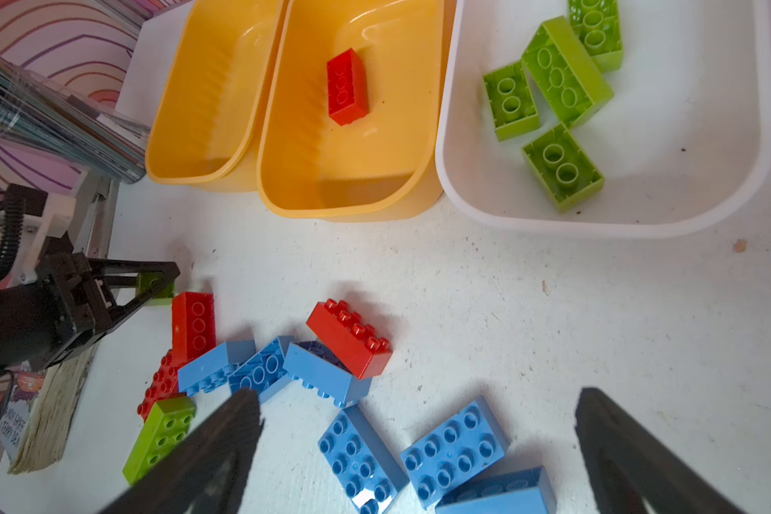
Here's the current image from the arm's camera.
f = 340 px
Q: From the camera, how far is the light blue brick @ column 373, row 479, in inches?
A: Approximately 9 in.
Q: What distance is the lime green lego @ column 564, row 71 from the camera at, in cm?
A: That's 23 cm.
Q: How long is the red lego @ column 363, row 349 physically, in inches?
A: I'd guess 3 in.
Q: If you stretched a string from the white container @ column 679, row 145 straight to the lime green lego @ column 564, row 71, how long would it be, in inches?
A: It's about 3 in.
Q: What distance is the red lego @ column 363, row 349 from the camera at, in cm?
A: About 25 cm.
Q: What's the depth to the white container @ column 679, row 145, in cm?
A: I'd say 22 cm.
